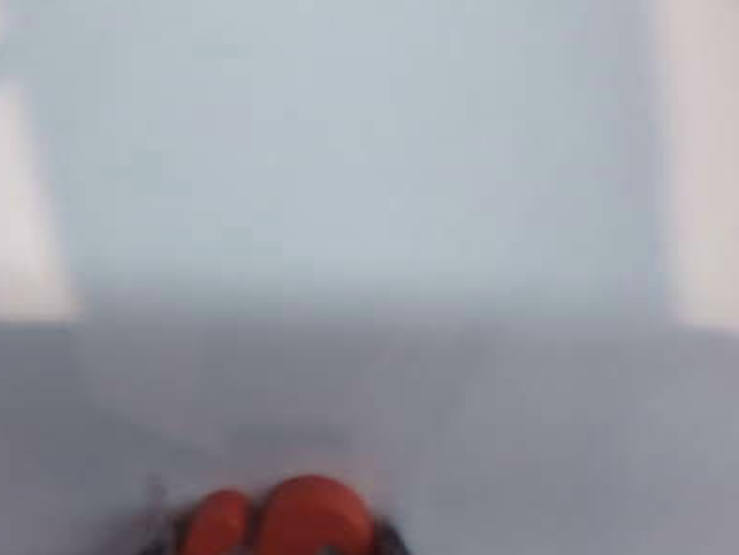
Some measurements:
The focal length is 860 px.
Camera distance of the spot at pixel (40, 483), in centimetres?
10.5 cm
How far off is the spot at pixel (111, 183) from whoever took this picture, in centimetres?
9.5 cm
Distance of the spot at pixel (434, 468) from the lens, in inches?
4.1 in
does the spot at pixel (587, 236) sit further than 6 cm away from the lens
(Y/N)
Y
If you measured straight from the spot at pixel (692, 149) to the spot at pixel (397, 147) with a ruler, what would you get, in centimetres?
3.2 cm
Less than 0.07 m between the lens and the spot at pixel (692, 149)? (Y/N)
N
